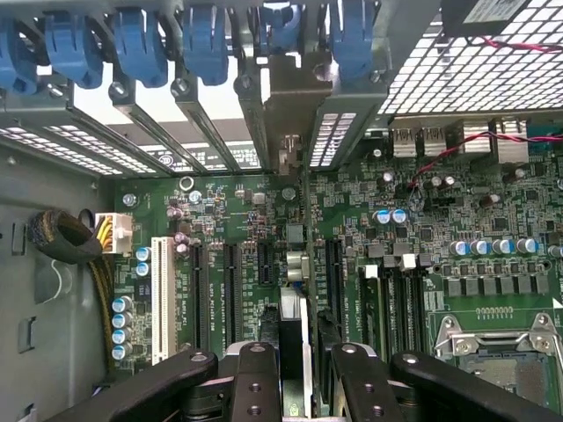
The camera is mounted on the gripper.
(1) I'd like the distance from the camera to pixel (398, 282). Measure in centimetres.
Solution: Maybe 20.7 centimetres.
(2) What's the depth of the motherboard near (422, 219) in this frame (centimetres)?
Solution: It's roughly 21.3 centimetres from the lens.
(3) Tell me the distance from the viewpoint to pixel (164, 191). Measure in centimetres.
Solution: Roughly 21.8 centimetres.
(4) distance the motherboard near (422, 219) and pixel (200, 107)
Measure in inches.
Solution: It comes to 6.1 inches.
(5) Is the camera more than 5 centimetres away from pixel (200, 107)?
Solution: Yes.
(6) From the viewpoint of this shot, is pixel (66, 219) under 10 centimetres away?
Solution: No.
